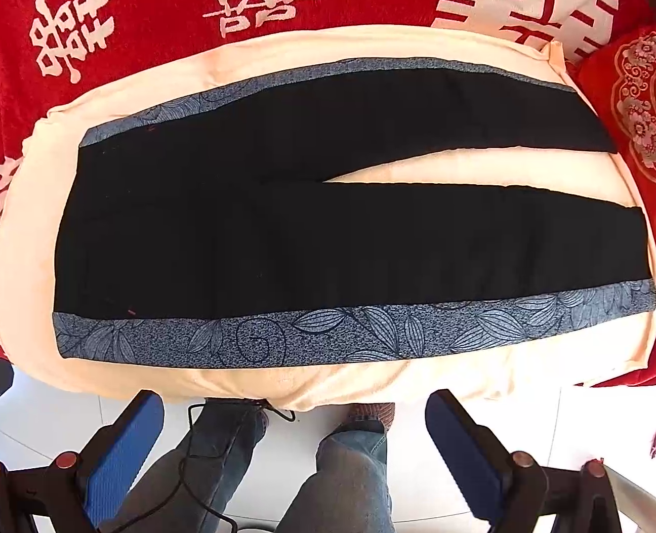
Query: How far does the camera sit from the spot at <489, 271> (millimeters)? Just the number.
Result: 248
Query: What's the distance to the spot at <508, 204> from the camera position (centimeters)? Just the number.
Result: 26.0
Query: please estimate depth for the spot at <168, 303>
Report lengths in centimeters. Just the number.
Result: 27.0
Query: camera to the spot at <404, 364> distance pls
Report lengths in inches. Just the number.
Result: 10.6
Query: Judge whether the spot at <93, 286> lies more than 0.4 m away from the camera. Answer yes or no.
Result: No
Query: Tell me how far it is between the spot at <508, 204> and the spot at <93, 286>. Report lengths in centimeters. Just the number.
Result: 43.6
